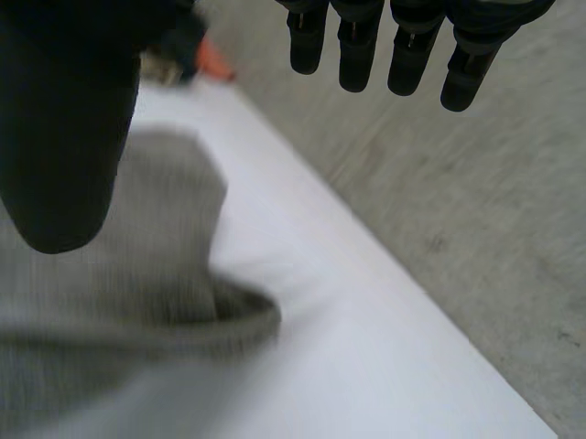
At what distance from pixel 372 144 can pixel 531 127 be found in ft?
0.76

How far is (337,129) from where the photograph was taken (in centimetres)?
65.5

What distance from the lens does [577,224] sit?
47.5 cm

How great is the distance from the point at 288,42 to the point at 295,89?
90 millimetres

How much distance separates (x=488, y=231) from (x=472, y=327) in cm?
15.3

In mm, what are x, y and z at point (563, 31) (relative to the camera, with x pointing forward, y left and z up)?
(463, -354, 240)

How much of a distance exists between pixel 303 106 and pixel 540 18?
0.38 metres

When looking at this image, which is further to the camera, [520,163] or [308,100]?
[308,100]

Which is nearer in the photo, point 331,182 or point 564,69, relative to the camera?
point 564,69

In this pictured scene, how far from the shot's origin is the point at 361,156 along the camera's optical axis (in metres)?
0.64

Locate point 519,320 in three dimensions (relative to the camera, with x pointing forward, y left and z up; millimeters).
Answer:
(523, -337, -153)

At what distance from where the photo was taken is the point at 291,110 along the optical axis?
70.3 centimetres

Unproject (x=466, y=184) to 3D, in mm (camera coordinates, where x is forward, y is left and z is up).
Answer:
(546, -269, 49)

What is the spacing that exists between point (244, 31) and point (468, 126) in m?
0.48

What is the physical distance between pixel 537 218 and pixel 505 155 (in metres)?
0.10

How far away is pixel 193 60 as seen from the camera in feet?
1.83

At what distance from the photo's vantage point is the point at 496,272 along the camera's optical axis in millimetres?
534

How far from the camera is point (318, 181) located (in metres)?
0.66

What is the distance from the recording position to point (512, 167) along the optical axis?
1.675 feet

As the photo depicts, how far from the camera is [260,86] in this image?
0.74m
